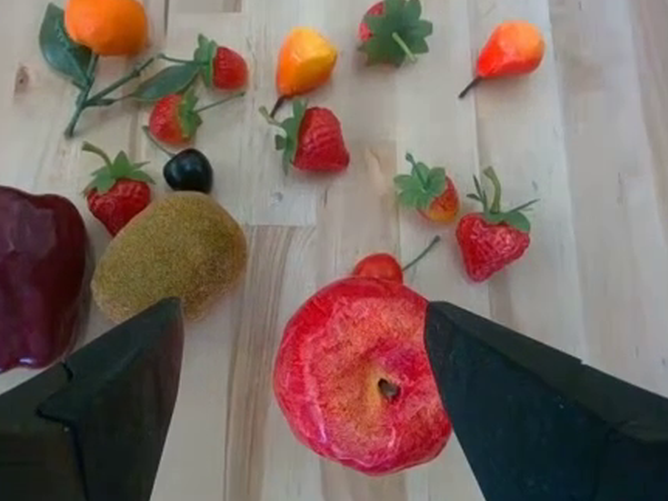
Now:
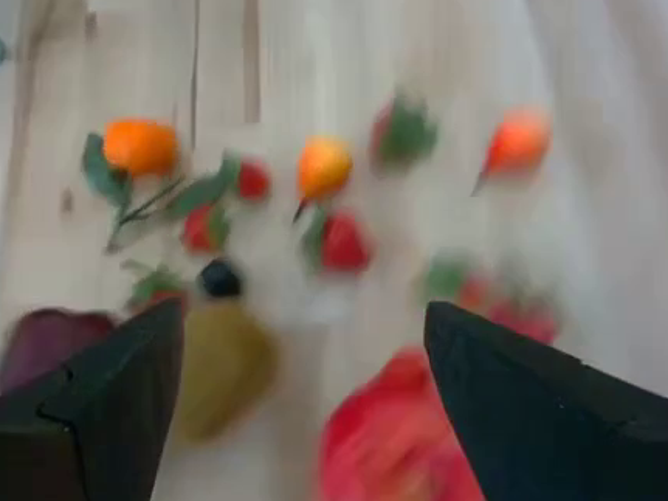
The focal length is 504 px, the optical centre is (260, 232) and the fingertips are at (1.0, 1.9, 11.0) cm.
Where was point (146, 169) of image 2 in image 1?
[112, 51]
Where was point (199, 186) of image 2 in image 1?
[169, 74]
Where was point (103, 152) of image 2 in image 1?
[63, 28]
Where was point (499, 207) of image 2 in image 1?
[483, 117]
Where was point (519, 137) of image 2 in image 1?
[514, 42]
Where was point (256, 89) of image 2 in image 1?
out of view
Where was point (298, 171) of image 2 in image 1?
[278, 64]
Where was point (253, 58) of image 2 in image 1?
out of view
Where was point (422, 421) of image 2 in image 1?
[392, 316]
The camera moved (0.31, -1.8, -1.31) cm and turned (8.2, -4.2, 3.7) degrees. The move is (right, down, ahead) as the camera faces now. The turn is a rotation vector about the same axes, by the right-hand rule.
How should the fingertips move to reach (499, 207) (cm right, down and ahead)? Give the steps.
Same point in image 1: (483, 117)
Lens distortion: small
Without the rotation = (483, 117) rotated by (-8.2, 4.2, -3.7) degrees = (517, 173)
Disparity in y = 173 - 207 = -34 px
Pixels from centre = 173 - 232 = -59 px
Depth = (focal length * move down - pixels from centre * move ahead) / disparity = (504 * (-1.8) - (-59) * (-1.31)) / (-34) = (-907.2 - 77.29) / (-34) = -984.49 / (-34) = 29.0 cm
Right of the camera ~ 13.9 cm
Down from the camera ~ -1.5 cm
Offset = (right, down, depth) - fingertips = (13.9, -1.5, 29.0) - (1.0, 1.9, 11.0) = (12.9, -3.4, 18.0) cm
Would closing now pinch that exact spot? no
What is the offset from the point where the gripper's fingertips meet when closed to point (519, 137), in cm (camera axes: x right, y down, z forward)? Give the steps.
Same point in image 1: (514, 42)
Lens distortion: small
Without the rotation = (514, 42) rotated by (-8.2, 4.2, -3.7) degrees = (539, 98)
Disparity in y = 98 - 137 = -39 px
Pixels from centre = 98 - 232 = -134 px
Depth = (focal length * move down - pixels from centre * move ahead) / disparity = (504 * (-1.8) - (-134) * (-1.31)) / (-39) = (-907.2 - 175.54) / (-39) = -1082.74 / (-39) = 27.8 cm
Right of the camera ~ 14.5 cm
Down from the camera ~ -5.3 cm
Offset = (right, down, depth) - fingertips = (14.5, -5.3, 27.8) - (1.0, 1.9, 11.0) = (13.5, -7.2, 16.8) cm
Would closing now pinch that exact spot? no
